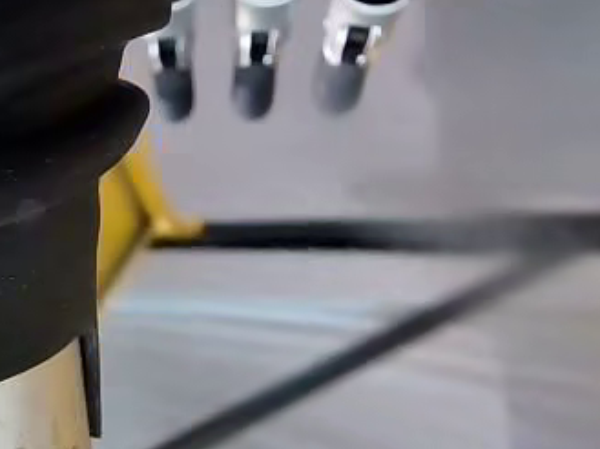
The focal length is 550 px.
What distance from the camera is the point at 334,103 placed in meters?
0.194

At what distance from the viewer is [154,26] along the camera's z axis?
0.223 feet

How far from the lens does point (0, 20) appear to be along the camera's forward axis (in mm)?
46

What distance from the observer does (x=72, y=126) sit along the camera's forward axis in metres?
0.061

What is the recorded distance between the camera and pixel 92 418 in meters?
0.108

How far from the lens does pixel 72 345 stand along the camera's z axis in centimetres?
9.0
